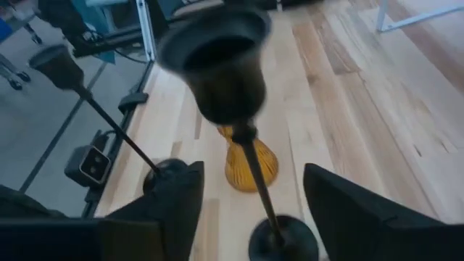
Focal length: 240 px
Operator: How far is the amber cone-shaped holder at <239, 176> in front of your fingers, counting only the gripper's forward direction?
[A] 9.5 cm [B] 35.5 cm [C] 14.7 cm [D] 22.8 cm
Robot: C
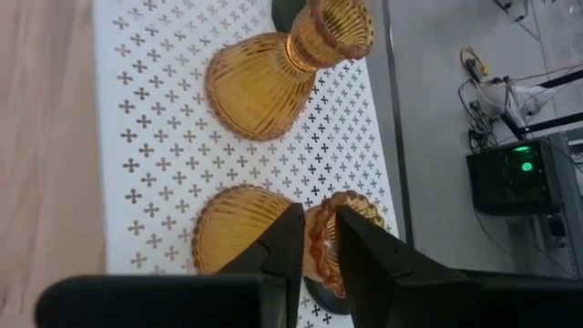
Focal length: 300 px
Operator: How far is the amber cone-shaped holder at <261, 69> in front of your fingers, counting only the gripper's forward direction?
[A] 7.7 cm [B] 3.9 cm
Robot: A
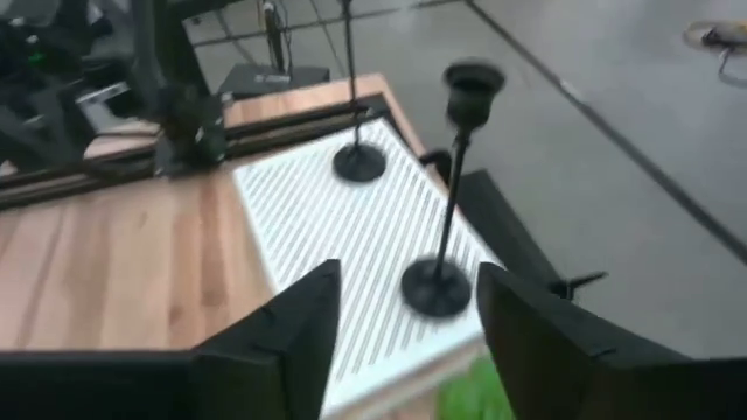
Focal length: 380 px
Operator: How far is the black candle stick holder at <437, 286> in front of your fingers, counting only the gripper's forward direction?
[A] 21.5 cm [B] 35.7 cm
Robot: A
